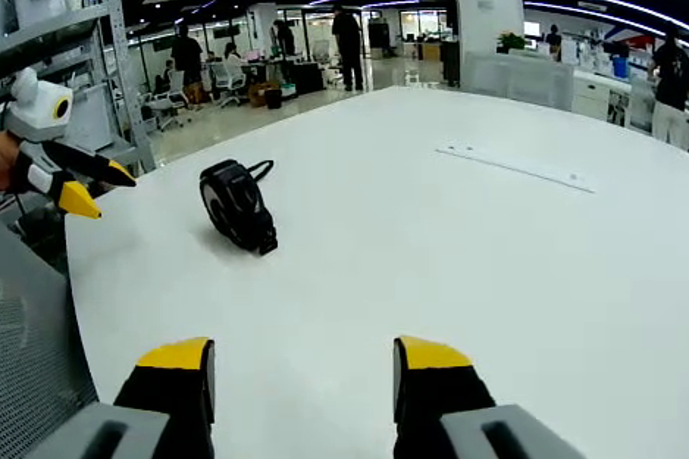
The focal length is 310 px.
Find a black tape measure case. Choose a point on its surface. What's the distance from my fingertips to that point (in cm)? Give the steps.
Where the fingertips would meet: at (315, 335), depth ≈ 12.5 cm
Black tape measure case: at (231, 194), depth ≈ 30.4 cm
Ahead = object depth - fingertip depth = 30.4 - 12.5 = 17.9 cm
Right of the fingertips ≈ -7.9 cm
Down from the fingertips ≈ -6.0 cm
Straight-line distance = √(ahead² + right² + down²) = √(17.9² + (-7.9)² + (-6.0)²) = 20.5 cm
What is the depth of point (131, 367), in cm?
19.5
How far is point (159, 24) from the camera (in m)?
4.906
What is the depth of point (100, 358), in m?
0.199
